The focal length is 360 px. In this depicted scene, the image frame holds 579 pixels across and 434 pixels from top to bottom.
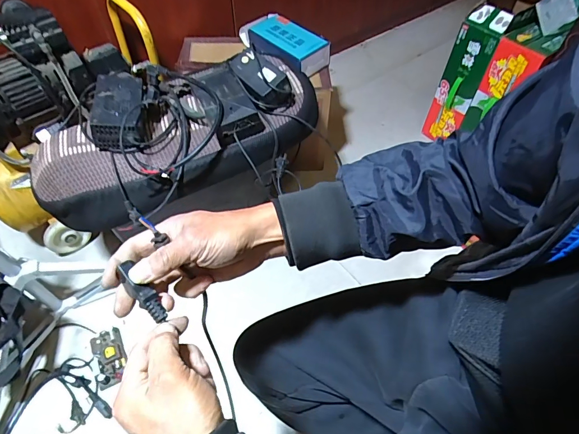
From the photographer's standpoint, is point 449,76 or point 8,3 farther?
point 449,76

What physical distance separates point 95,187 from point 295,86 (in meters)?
0.460

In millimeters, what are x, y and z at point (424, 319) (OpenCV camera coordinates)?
(168, 128, 454)

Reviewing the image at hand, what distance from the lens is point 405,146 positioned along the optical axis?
376mm

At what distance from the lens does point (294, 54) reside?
0.969 m

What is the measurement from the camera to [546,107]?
0.266 m

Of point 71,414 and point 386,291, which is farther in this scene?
point 71,414

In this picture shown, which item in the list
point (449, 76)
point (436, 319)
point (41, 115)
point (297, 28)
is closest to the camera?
point (436, 319)

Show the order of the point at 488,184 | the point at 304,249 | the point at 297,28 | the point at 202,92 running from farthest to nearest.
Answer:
the point at 297,28 → the point at 202,92 → the point at 304,249 → the point at 488,184

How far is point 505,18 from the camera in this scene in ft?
3.114

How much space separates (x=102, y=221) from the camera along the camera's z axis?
2.423ft

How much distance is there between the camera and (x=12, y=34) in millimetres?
696

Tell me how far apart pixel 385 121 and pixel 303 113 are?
699mm

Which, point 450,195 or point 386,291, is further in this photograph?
point 386,291

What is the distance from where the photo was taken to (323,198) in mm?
366

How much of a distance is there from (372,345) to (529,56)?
878mm

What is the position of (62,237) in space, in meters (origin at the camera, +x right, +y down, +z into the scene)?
(-0.587, 0.053, 0.941)

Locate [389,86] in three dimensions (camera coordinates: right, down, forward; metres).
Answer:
(0.401, -0.525, 1.456)

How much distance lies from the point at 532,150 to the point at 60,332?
99.6 cm

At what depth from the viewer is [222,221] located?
34.5 centimetres

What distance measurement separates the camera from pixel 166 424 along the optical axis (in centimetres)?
26.6

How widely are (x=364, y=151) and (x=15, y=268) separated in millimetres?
1053

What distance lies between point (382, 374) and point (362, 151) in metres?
0.932
